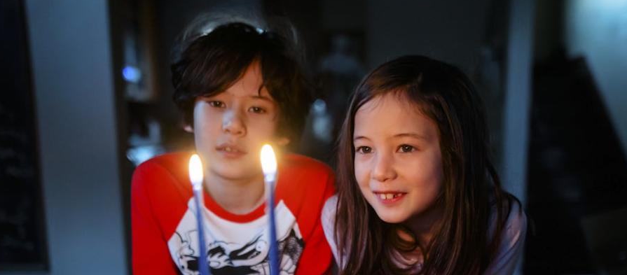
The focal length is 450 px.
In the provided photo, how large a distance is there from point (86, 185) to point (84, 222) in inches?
4.6

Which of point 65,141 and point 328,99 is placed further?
point 328,99

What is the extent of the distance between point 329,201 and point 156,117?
9.39 feet

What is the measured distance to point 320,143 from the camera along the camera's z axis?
2582 mm

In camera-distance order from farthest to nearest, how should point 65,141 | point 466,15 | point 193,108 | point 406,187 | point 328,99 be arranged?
1. point 328,99
2. point 466,15
3. point 65,141
4. point 193,108
5. point 406,187

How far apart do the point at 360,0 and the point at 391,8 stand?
1.39m

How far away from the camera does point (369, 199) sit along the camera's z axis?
66cm

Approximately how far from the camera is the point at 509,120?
2155 millimetres

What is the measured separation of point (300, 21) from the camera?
107 inches

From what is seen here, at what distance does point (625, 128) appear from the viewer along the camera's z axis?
9.54 ft

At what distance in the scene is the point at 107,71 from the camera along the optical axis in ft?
4.42

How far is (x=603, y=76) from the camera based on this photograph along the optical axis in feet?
11.4

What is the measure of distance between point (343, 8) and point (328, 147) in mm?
3052

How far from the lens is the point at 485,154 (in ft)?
2.23

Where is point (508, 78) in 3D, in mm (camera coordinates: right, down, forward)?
(947, -288, 2118)

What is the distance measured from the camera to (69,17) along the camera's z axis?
136cm

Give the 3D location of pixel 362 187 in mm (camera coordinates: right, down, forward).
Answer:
(74, 75, 665)

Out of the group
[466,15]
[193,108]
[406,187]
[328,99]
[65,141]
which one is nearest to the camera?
[406,187]

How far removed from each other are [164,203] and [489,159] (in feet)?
1.82

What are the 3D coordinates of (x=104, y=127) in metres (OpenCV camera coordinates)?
(-0.63, -0.03, 1.38)

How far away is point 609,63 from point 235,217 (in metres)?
3.59

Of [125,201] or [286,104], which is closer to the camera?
[286,104]

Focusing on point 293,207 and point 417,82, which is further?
point 293,207
